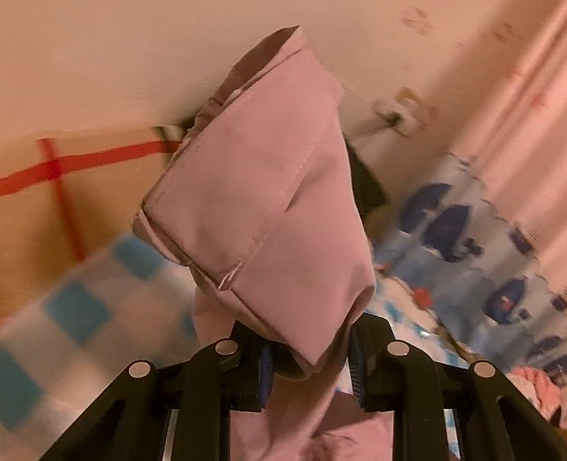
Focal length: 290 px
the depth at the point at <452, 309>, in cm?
101.6 cm.
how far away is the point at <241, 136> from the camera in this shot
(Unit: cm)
7.8 cm.
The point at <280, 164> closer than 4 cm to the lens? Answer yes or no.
No.
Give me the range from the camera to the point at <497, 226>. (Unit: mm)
847 mm.
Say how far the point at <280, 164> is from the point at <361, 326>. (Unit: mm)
58 mm.
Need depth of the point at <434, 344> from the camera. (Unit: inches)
29.3 in.
